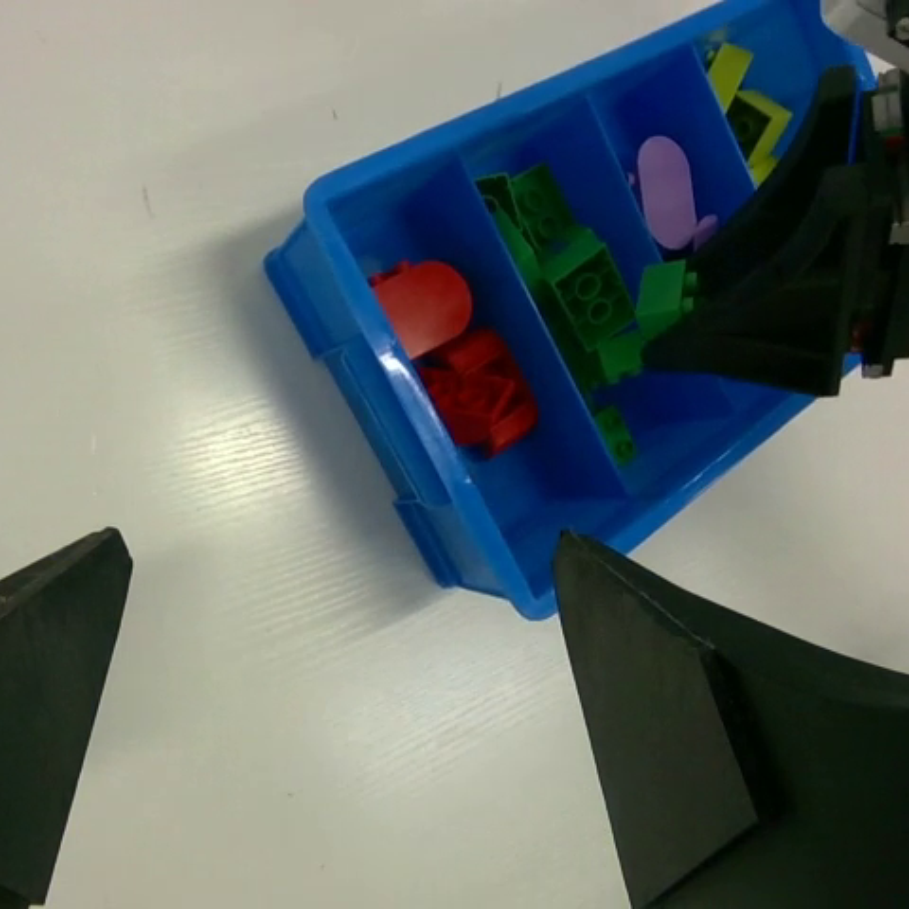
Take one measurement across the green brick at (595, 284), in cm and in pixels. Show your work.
Actual span ~ 3.3 cm
Edges: (564, 311), (614, 269)
Apparent span = sqrt((614 - 564)**2 + (311 - 269)**2) = 65 px
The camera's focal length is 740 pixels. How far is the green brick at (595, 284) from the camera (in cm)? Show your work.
Distance = focal length * actual span / apparent span = 740 * 3.3 / 65 = 37.6 cm
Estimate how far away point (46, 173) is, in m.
0.321
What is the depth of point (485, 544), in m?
0.300
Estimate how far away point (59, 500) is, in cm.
31.7
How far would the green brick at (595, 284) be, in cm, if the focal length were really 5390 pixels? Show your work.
Distance = focal length * actual span / apparent span = 5390 * 3.3 / 65 = 273.6 cm
